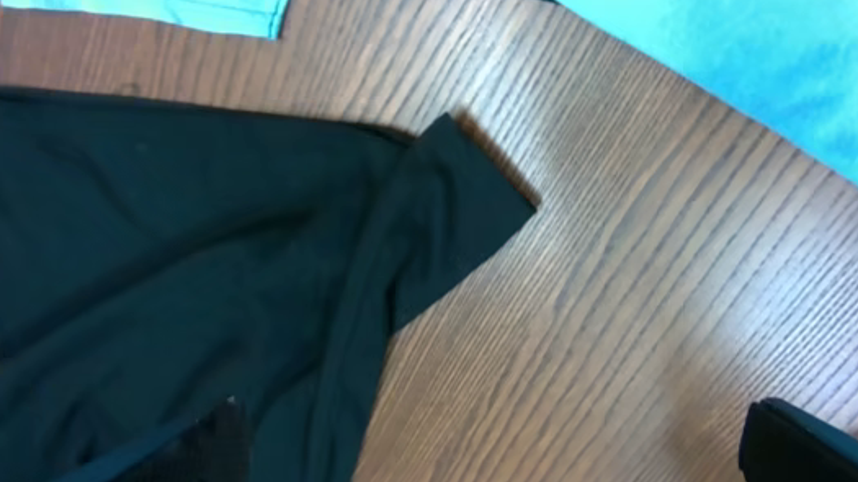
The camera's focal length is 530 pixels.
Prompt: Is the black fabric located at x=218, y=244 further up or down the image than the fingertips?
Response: up

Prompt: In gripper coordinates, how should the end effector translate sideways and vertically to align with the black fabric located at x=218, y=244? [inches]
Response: left 7 in and down 3 in

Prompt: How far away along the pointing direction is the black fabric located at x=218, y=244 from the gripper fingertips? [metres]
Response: 0.23 m

